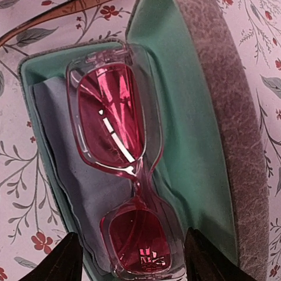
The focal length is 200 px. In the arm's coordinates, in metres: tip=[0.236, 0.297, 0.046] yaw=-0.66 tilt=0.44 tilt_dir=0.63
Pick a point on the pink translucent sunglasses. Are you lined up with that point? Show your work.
Pink translucent sunglasses: pixel (112, 117)
Where the gripper would land: (128, 226)
Gap right in the image ≈ -0.008 m
Gap up in the image ≈ 0.064 m
Image right, in the arm's axes = (cos(yaw), sin(yaw)) = (cos(-0.66), sin(-0.66)) = (0.790, -0.613)
Image up, in the arm's axes = (-sin(yaw), cos(yaw)) = (0.613, 0.790)
Move = gap right × image right + gap up × image up = -0.008 × (0.790, -0.613) + 0.064 × (0.613, 0.790) = (0.033, 0.055) m
Goal = tip + move = (0.236, 0.297) + (0.033, 0.055) = (0.269, 0.352) m
Distance to move = √(0.033² + 0.055²) = 0.064 m
Lined up (within 0.02 m)? 0.064 ≥ 0.02, so no
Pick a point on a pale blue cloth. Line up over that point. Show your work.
Pale blue cloth: pixel (76, 175)
Where the gripper would land: (128, 226)
Gap right in the image ≈ -0.030 m
Gap up in the image ≈ 0.032 m
Image right, in the arm's axes = (cos(yaw), sin(yaw)) = (cos(-0.66), sin(-0.66)) = (0.790, -0.613)
Image up, in the arm's axes = (-sin(yaw), cos(yaw)) = (0.613, 0.790)
Move = gap right × image right + gap up × image up = -0.030 × (0.790, -0.613) + 0.032 × (0.613, 0.790) = (-0.004, 0.044) m
Goal = tip + move = (0.236, 0.297) + (-0.004, 0.044) = (0.232, 0.341) m
Distance to move = √((-0.004)² + 0.044²) = 0.044 m
Lined up to begin with (within 0.02 m)? 0.044 ≥ 0.02, so no
